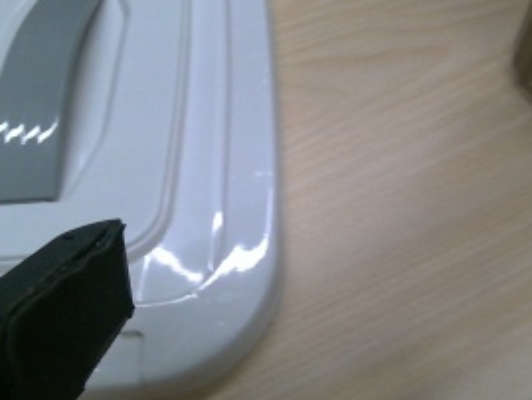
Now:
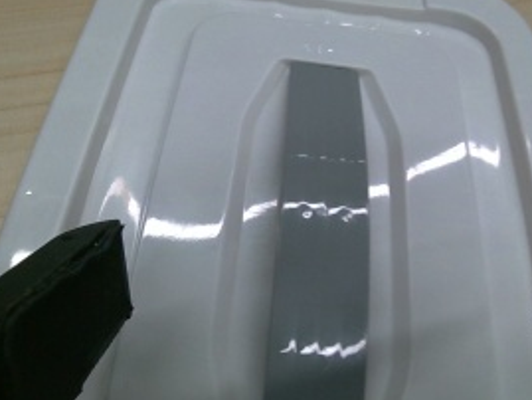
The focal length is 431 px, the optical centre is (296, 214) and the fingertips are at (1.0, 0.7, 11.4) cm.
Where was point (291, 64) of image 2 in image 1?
out of view
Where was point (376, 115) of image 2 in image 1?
[120, 7]
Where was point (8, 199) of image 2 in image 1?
out of view
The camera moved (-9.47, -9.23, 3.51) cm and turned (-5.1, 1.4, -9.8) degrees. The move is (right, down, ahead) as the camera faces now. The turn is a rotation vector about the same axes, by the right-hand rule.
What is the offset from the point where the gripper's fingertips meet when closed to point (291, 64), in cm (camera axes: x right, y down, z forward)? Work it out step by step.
Same point in image 1: out of view, so can't triangulate
Depth by eye ~ 15.0 cm
Right of the camera = (x - centre x) * depth / focal length = (291 - 296) * 15.0 / 431 = -0.2 cm
Down from the camera = (y - centre y) * depth / focal length = (64 - 214) * 15.0 / 431 = -5.2 cm
From the fingertips = (right, down, depth) - fingertips = (-0.2, -5.2, 15.0) - (1.0, 0.7, 11.4) = (-1.2, -5.9, 3.6) cm
If I closed now, would that point be between the fingertips? no
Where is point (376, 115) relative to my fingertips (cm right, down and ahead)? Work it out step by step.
Same point in image 1: (120, 7)
Lens distortion: small
With the camera's turn undone = (120, 7) rotated by (5.1, -1.4, 9.8) degrees = (142, -75)
Disparity in x = 142 - 376 = -234 px
Pixels from centre = 142 - 296 = -154 px
Depth = (focal length * move right - pixels from centre * move ahead) / disparity = (431 * (-9.47) - (-154) * 3.51) / (-234) = (-4081.57 - (-540.54)) / (-234) = -3541.03 / (-234) = 15.1 cm
Right of the camera = (x - centre x) * depth / focal length = (376 - 296) * 15.1 / 431 = 2.8 cm
Down from the camera = (y - centre y) * depth / focal length = (115 - 214) * 15.1 / 431 = -3.5 cm
From the fingertips = (right, down, depth) - fingertips = (2.8, -3.5, 15.1) - (1.0, 0.7, 11.4) = (1.8, -4.2, 3.7) cm
If I closed now, would that point be between the fingertips? no
